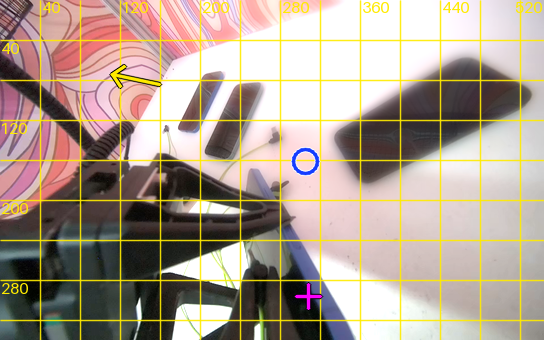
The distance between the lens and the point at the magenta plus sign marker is 7 cm.
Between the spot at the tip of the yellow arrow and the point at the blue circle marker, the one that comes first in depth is the point at the blue circle marker.
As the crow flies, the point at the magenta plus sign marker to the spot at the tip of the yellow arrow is 75 cm.
